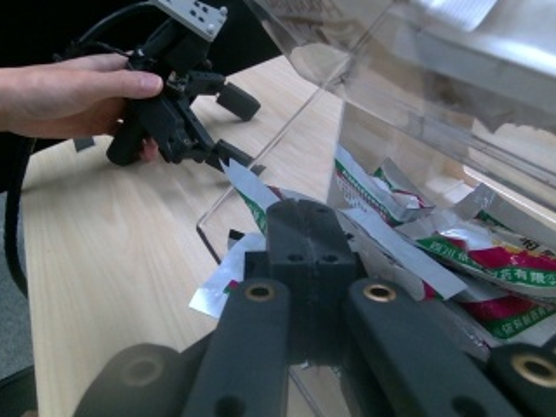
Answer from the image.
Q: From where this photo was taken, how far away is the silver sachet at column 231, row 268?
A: 15.7 cm
